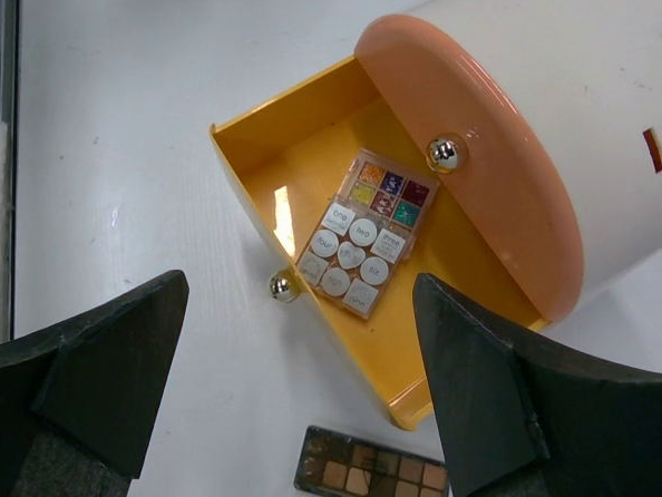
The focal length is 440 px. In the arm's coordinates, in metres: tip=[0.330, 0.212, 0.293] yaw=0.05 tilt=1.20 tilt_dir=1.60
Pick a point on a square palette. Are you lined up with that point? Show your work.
Square palette: at (367, 231)
Where the gripper would land if it went straight down: (297, 341)
Gap right in the image ≈ 0.048 m
Gap up in the image ≈ 0.069 m
Image right, in the arm's axes = (cos(yaw), sin(yaw)) = (cos(0.05), sin(0.05)) = (0.999, 0.050)
Image up, in the arm's axes = (-sin(yaw), cos(yaw)) = (-0.050, 0.999)
Move = gap right × image right + gap up × image up = 0.048 × (0.999, 0.050) + 0.069 × (-0.050, 0.999) = (0.045, 0.071) m
New position = tip + move = (0.330, 0.212) + (0.045, 0.071) = (0.375, 0.283) m
Length of the move = √(0.045² + 0.071²) = 0.084 m
Lined up (within 0.02 m)? 0.084 ≥ 0.02, so no
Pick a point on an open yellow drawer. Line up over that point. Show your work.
Open yellow drawer: at (273, 152)
Where the gripper would land if it went straight down: (297, 341)
Gap right in the image ≈ -0.022 m
Gap up in the image ≈ 0.139 m
Image right, in the arm's axes = (cos(yaw), sin(yaw)) = (cos(0.05), sin(0.05)) = (0.999, 0.050)
Image up, in the arm's axes = (-sin(yaw), cos(yaw)) = (-0.050, 0.999)
Move = gap right × image right + gap up × image up = -0.022 × (0.999, 0.050) + 0.139 × (-0.050, 0.999) = (-0.029, 0.138) m
New position = tip + move = (0.330, 0.212) + (-0.029, 0.138) = (0.301, 0.350) m
Length of the move = √((-0.029)² + 0.138²) = 0.141 m
Lined up before the move (within 0.02 m)? 0.141 ≥ 0.02, so no
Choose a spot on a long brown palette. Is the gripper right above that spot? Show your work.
Long brown palette: at (372, 476)
Where the gripper would land if it went straight down: (297, 341)
Gap right in the image ≈ 0.065 m
Gap up in the image ≈ -0.113 m
Image right, in the arm's axes = (cos(yaw), sin(yaw)) = (cos(0.05), sin(0.05)) = (0.999, 0.050)
Image up, in the arm's axes = (-sin(yaw), cos(yaw)) = (-0.050, 0.999)
Move = gap right × image right + gap up × image up = 0.065 × (0.999, 0.050) + (-0.113) × (-0.050, 0.999) = (0.071, -0.110) m
New position = tip + move = (0.330, 0.212) + (0.071, -0.110) = (0.401, 0.102) m
Length of the move = √(0.071² + (-0.110)²) = 0.131 m
Lined up (within 0.02 m)? 0.131 ≥ 0.02, so no
